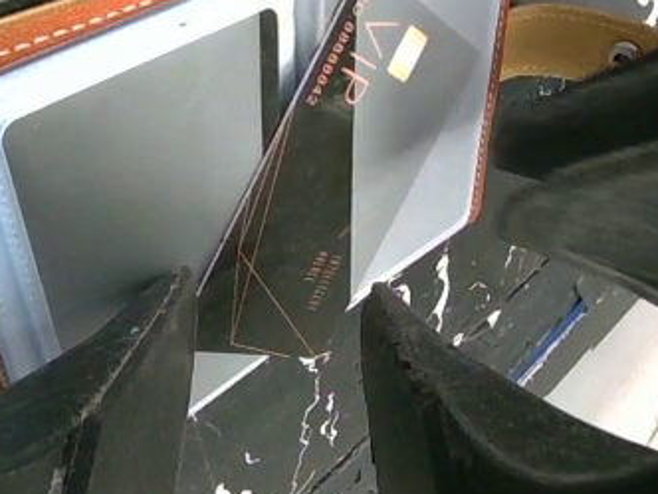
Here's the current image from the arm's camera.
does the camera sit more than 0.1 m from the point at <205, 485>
Yes.

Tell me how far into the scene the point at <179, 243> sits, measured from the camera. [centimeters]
14.2 cm.

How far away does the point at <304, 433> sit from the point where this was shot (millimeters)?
241 mm.

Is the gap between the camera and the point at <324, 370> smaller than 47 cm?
Yes.

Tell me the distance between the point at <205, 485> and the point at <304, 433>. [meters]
0.040 m.

